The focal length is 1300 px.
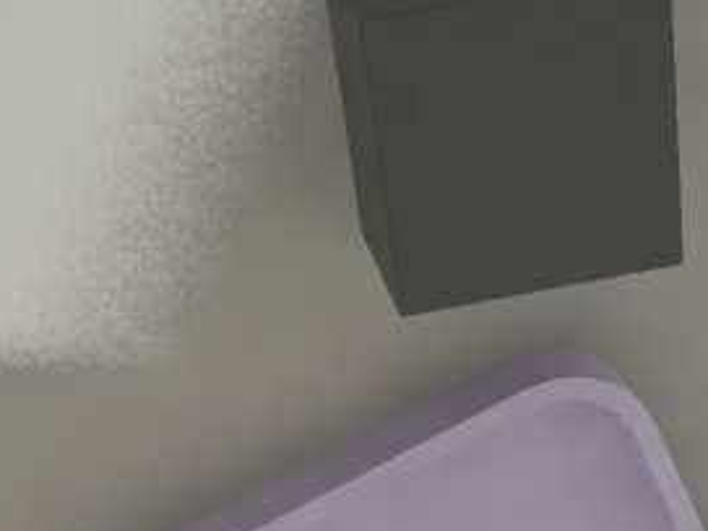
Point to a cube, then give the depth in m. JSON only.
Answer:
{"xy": [511, 121], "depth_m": 0.176}

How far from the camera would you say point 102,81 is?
208 millimetres

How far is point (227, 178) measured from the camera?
0.706 feet

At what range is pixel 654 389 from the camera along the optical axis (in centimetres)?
23.8

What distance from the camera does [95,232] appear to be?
215 mm

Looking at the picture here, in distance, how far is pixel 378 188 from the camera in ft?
0.59

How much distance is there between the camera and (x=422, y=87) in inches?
6.79
